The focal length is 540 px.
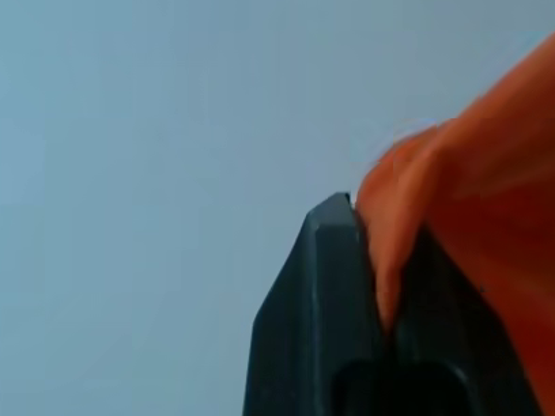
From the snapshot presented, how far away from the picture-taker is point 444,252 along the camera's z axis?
0.238 ft

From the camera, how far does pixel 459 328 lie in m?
0.063

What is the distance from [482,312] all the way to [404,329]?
0.036 ft

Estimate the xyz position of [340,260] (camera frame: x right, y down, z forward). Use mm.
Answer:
(8, 7, 70)

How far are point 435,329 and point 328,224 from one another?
0.069 feet

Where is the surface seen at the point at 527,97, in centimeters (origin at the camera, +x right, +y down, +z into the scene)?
(3.3, -1.5, 7.0)

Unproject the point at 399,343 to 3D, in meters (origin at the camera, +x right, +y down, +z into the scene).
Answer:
(0.014, 0.016, 0.063)

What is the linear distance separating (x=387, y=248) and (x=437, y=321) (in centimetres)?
1.2

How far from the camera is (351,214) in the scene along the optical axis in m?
0.079

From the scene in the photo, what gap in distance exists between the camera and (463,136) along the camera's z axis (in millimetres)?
69

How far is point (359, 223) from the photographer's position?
7.7 cm

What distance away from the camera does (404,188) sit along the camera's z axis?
72mm

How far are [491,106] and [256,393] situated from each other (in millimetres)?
47

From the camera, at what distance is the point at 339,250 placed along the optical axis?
0.071 meters

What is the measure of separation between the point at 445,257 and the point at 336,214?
17 millimetres

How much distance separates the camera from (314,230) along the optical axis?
75mm

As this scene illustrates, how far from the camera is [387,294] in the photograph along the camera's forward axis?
6.7 centimetres
